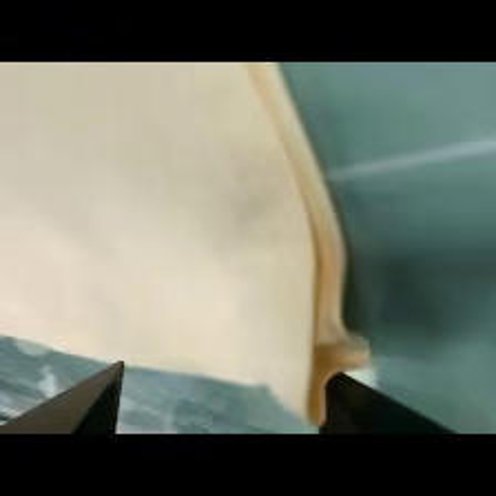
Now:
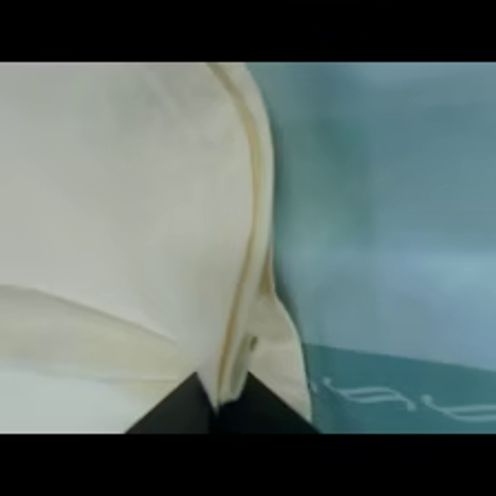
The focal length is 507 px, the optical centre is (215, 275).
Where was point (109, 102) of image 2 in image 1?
out of view
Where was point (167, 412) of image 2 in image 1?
on the gripper
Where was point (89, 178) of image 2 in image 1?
out of view
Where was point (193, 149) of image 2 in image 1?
out of view
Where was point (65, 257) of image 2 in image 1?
out of view
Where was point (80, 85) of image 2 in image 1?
out of view
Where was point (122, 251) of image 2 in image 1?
out of view
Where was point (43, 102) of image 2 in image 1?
out of view
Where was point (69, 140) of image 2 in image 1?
out of view
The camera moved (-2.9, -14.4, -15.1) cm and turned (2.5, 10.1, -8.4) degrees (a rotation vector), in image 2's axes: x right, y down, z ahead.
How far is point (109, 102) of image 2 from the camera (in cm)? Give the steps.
Match in image 1: out of view, so can't triangulate
Depth by eye ≈ 18.1 cm
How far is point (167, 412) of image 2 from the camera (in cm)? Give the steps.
Match in image 1: it moves with the camera, so can't triangulate
Depth by eye ≈ 14.3 cm
